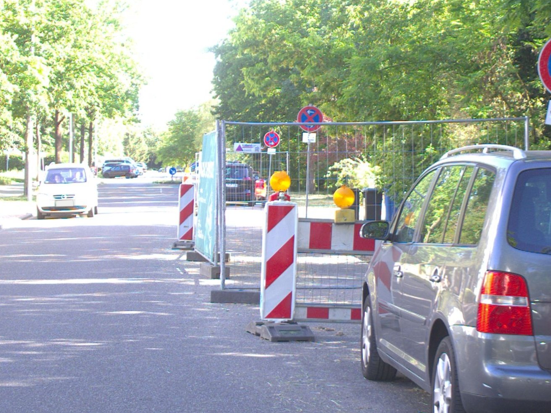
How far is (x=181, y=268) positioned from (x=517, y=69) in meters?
6.14

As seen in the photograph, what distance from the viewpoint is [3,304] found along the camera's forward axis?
1587cm

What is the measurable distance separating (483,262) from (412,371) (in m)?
1.77

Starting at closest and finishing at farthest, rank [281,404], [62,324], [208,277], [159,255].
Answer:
[281,404]
[62,324]
[208,277]
[159,255]

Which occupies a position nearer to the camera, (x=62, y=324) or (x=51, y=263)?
(x=62, y=324)

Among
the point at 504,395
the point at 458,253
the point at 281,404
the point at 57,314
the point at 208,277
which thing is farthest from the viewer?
the point at 208,277

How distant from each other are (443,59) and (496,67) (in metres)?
0.81

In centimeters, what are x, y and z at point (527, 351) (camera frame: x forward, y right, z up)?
(700, 122, -70)

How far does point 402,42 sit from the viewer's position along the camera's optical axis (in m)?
24.3

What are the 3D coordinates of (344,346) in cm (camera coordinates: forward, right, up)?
(1247, 60, -120)

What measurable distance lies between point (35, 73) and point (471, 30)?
102 feet

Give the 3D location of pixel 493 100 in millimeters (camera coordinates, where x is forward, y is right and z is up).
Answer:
(20084, 3028, 1461)

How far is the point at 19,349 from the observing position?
1196cm

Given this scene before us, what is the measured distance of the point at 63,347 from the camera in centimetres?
1208

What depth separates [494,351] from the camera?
709cm

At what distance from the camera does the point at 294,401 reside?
31.0ft

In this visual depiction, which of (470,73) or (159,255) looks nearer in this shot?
(470,73)

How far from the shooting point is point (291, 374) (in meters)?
10.7

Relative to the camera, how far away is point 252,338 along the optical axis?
1284 centimetres

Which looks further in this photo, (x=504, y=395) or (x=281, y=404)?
(x=281, y=404)

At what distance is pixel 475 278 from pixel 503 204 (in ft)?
1.61

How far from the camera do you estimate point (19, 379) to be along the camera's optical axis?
1029cm

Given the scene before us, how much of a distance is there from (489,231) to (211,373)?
3483mm
